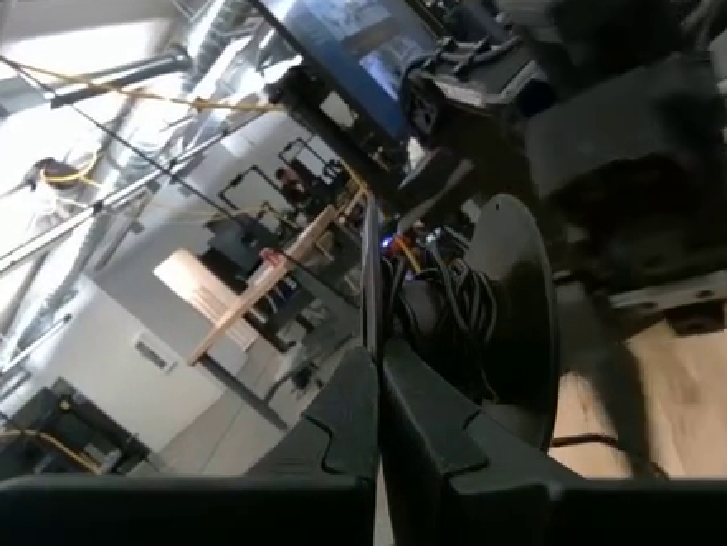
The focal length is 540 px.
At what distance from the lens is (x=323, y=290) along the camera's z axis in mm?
3068

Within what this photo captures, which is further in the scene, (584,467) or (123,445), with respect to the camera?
(123,445)

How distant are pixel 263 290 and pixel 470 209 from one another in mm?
2185

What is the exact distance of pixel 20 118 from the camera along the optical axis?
314.9cm

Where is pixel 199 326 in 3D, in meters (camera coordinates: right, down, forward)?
(-1.593, 0.518, 5.079)

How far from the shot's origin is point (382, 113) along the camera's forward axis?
100.6cm

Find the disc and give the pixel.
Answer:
(522, 344)

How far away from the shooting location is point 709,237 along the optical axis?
20.9 cm

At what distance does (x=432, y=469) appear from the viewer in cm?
6.5

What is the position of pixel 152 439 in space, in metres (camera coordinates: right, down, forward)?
(-2.021, 1.589, 4.989)

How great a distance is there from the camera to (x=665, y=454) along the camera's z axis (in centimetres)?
54.6

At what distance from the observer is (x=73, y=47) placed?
3487 mm

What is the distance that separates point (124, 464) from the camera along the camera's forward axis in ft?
8.54

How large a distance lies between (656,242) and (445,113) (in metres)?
0.37

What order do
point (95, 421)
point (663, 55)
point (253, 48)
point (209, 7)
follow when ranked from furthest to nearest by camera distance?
point (253, 48) > point (209, 7) > point (95, 421) > point (663, 55)

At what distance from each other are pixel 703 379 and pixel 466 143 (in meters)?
0.35

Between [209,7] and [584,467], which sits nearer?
[584,467]

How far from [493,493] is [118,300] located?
548.9 centimetres
